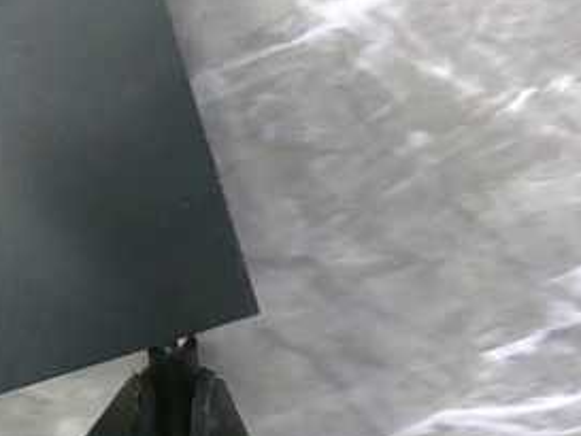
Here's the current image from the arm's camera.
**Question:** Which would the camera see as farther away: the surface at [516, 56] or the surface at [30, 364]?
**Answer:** surface at [516, 56]

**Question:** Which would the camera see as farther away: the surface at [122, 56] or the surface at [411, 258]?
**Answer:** surface at [411, 258]

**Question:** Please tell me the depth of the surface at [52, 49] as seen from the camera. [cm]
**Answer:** 11.0

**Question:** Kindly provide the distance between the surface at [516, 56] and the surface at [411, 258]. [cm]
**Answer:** 3.7

